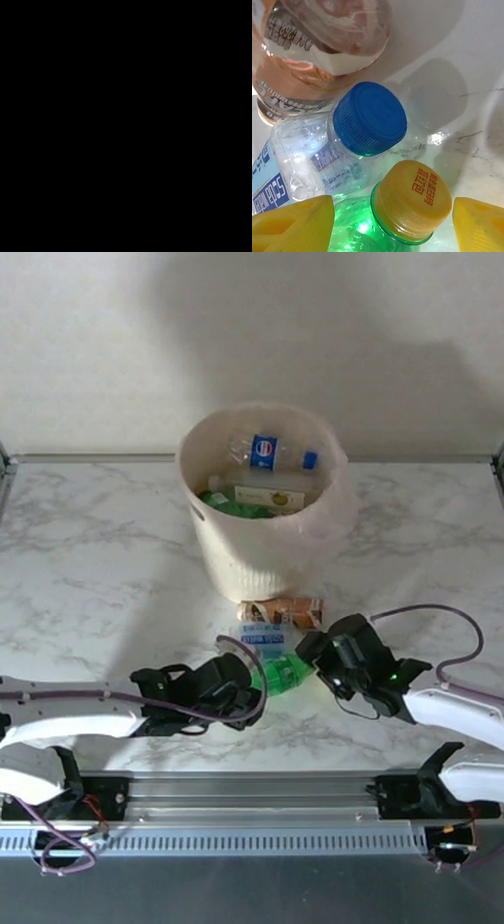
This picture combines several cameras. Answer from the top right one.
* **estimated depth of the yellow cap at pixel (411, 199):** 8.1 centimeters.
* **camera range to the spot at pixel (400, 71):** 11.6 centimeters.
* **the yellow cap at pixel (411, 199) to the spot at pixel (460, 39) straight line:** 7.2 centimeters.
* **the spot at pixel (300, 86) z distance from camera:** 9.8 centimeters.
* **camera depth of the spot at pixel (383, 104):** 9.3 centimeters.
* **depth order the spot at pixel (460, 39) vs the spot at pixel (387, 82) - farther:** The spot at pixel (387, 82).
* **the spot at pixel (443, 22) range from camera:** 9.4 centimeters.
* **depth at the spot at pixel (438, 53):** 9.8 centimeters.
